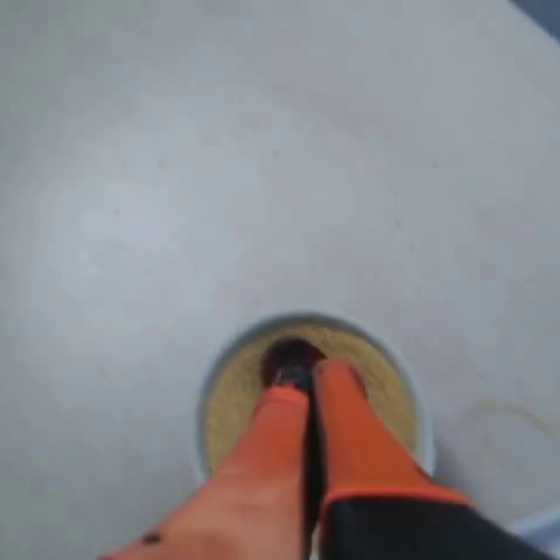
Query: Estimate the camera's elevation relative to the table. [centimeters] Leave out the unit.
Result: 36.1
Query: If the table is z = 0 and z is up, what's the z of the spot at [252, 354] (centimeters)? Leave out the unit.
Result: 4.9
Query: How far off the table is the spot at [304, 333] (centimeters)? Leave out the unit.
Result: 4.9
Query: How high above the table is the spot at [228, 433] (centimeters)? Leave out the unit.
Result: 4.9
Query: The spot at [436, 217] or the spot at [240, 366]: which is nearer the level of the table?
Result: spot at [436, 217]
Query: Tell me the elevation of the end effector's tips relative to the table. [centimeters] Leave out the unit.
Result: 23.8
